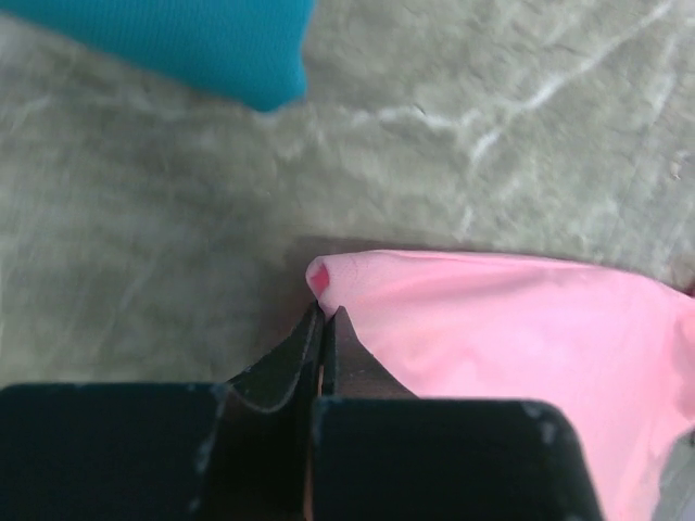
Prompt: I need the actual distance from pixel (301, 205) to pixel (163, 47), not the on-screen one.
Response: That's roughly 6.9 centimeters.

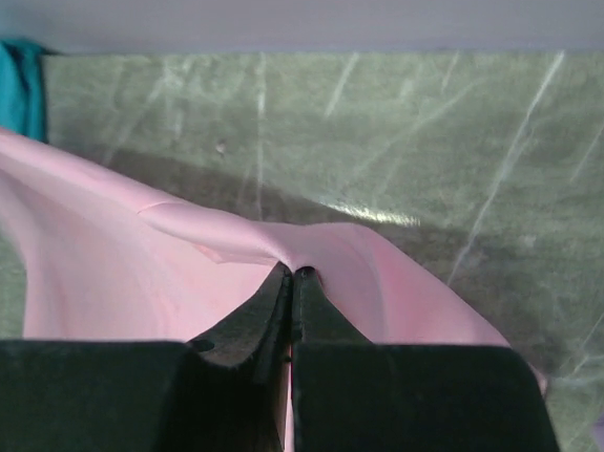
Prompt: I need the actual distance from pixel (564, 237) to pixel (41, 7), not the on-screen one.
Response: That's roughly 48.7 centimeters.

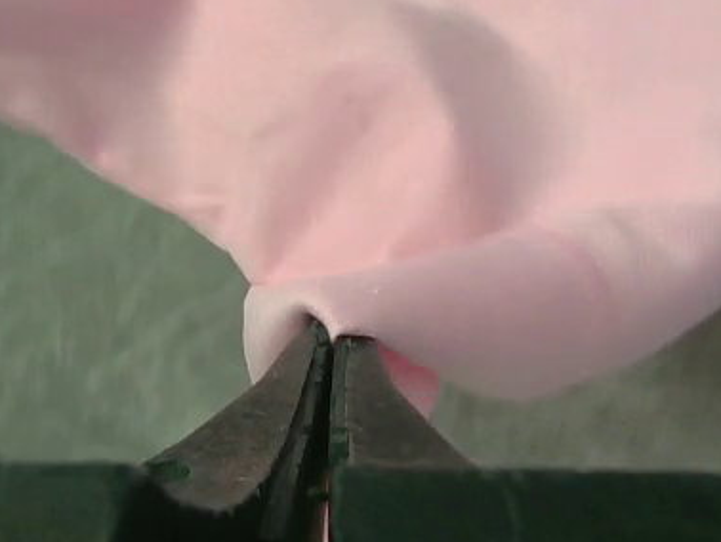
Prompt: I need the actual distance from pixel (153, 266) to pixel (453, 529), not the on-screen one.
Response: That's roughly 61.2 centimeters.

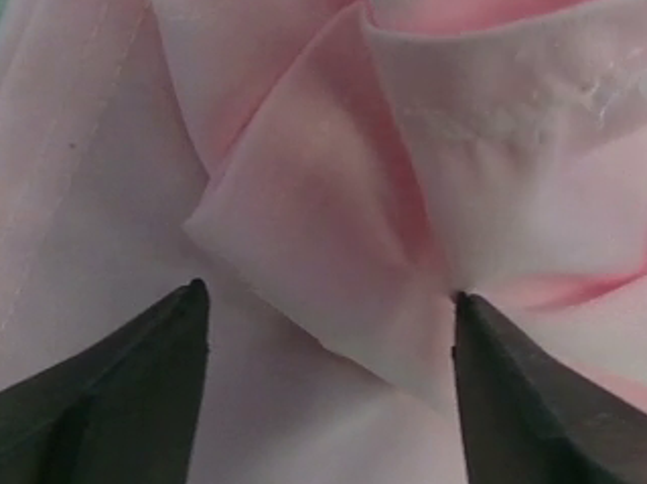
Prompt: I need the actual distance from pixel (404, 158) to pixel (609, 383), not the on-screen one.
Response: That's roughly 6.0 centimeters.

